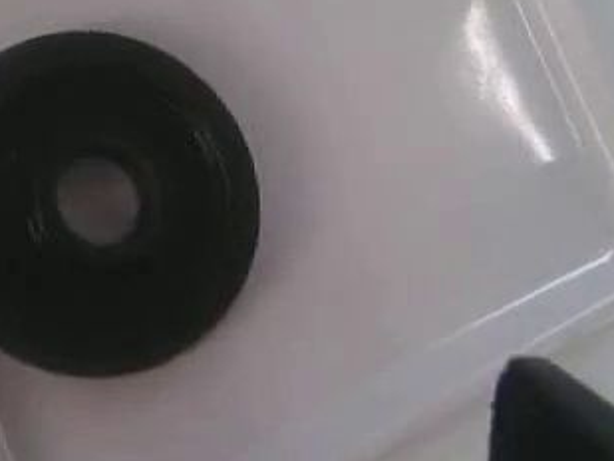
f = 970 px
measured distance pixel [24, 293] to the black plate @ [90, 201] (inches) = 1.3
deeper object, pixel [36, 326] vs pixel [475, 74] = pixel [475, 74]
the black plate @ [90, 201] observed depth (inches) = 11.1
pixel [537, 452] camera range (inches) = 4.4
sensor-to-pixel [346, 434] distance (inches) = 12.5
